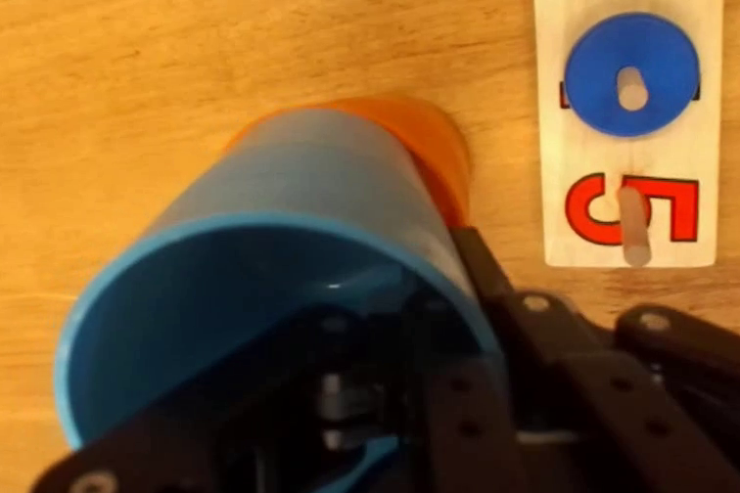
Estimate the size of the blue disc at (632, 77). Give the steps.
True size ≈ 3.8 cm
Endpoints: (632, 13), (632, 137)
Size in the image = 137 − 13 = 124 px
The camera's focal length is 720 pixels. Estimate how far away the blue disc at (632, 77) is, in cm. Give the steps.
Distance from the camera = focal length × true size ÷ size in the image = 720 × 3.8 ÷ 124 = 22.1 cm
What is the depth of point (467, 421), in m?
0.09
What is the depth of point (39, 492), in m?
0.08
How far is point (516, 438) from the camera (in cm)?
8.7
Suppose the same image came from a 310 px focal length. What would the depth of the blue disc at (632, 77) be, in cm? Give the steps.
Distance from the camera = focal length × true size ÷ size in the image = 310 × 3.8 ÷ 124 = 9.5 cm
